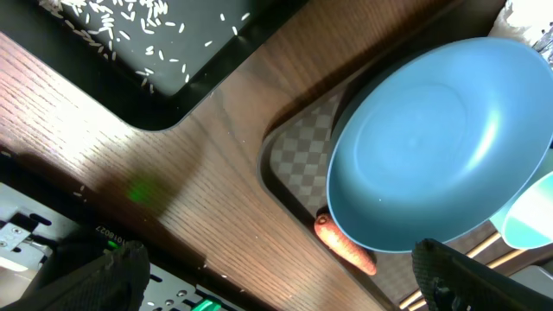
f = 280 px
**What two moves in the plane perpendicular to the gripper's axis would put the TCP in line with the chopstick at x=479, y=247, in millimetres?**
Right by 276 mm, down by 209 mm.

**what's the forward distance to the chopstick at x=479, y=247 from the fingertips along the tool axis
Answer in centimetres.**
21.8 cm.

